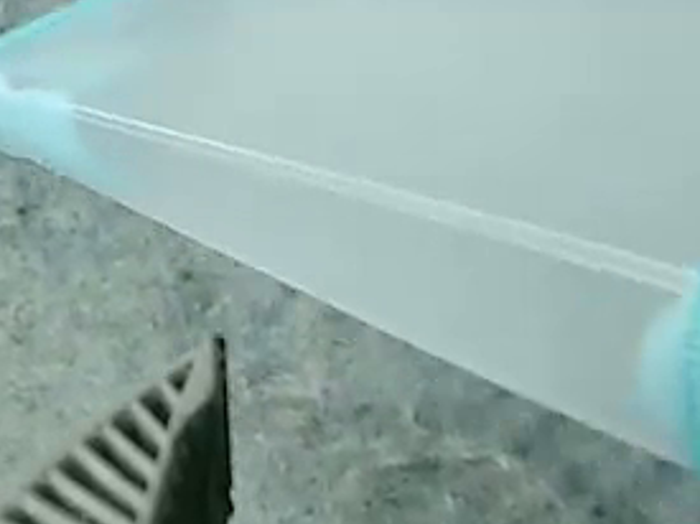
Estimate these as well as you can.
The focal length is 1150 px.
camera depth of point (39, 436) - 252 mm
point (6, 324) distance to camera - 270 mm
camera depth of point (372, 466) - 234 mm
